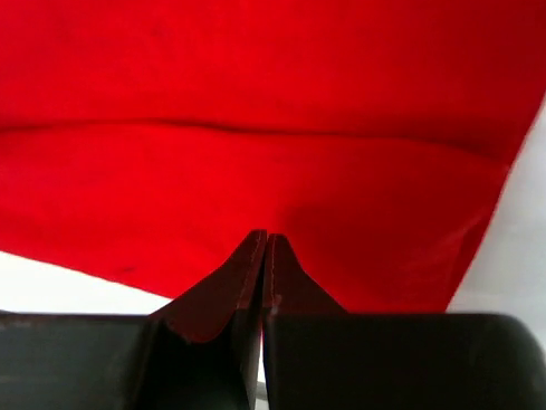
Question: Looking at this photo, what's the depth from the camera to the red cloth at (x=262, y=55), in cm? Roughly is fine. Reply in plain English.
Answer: The z-distance from the camera to the red cloth at (x=262, y=55) is 14cm.

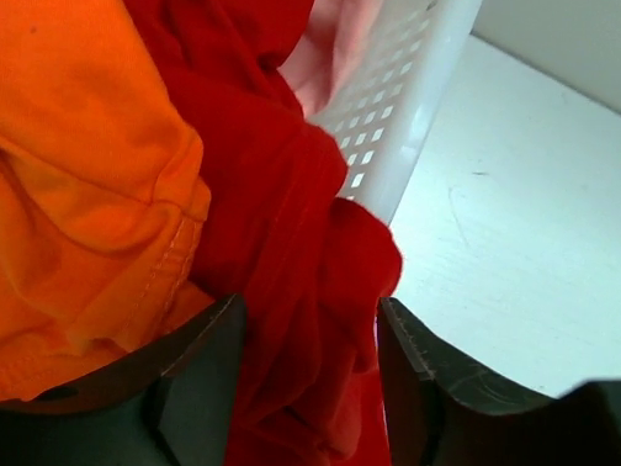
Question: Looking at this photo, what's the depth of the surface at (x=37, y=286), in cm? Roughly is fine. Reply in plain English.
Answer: The z-distance from the camera to the surface at (x=37, y=286) is 16cm.

